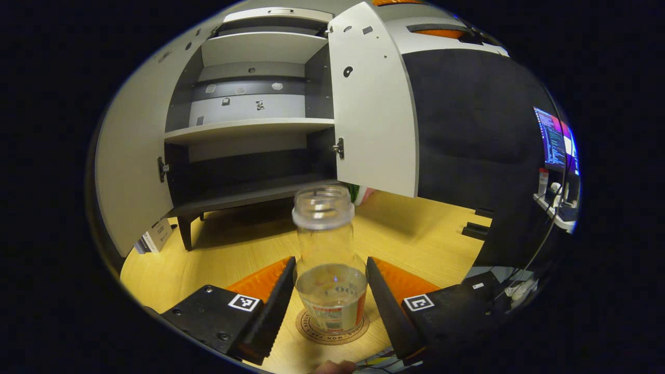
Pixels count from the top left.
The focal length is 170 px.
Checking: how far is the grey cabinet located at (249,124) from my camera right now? 30.8 cm
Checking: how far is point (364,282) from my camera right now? 11.2 cm
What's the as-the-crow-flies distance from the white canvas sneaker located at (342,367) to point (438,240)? not found
